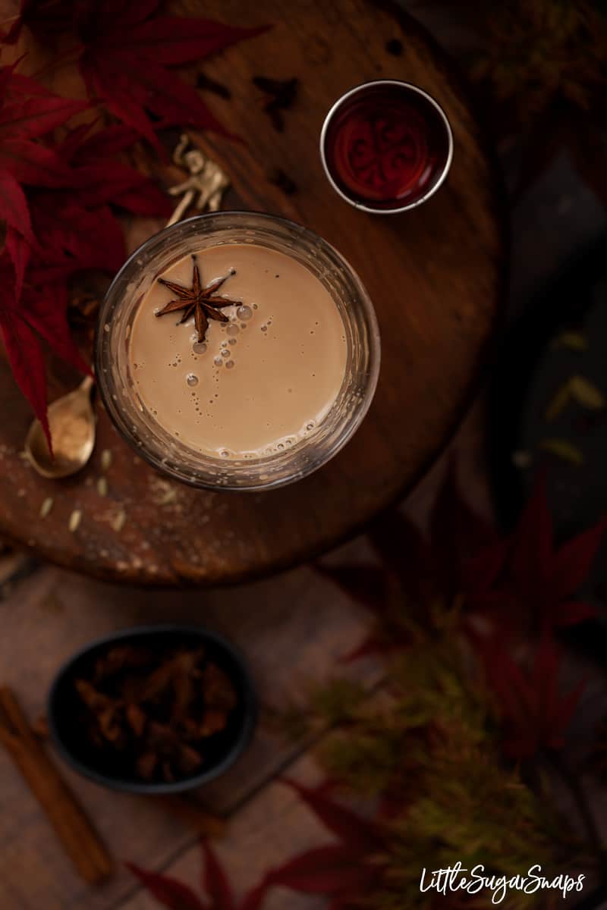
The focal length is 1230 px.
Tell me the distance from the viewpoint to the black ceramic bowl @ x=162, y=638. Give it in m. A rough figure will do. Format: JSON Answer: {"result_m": 0.46}
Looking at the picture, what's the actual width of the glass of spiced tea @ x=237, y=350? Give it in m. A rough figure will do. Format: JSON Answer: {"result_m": 0.08}
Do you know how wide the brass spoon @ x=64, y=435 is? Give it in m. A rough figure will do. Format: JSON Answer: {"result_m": 0.02}
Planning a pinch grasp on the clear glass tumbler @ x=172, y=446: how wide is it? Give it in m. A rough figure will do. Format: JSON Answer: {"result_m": 0.08}
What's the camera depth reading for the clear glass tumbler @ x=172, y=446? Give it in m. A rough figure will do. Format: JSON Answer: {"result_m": 0.38}
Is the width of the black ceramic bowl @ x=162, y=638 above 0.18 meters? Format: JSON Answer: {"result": false}
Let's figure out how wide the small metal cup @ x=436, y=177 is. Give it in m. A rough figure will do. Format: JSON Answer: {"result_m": 0.04}
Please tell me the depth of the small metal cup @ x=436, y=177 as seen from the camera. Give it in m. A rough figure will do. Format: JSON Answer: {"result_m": 0.38}
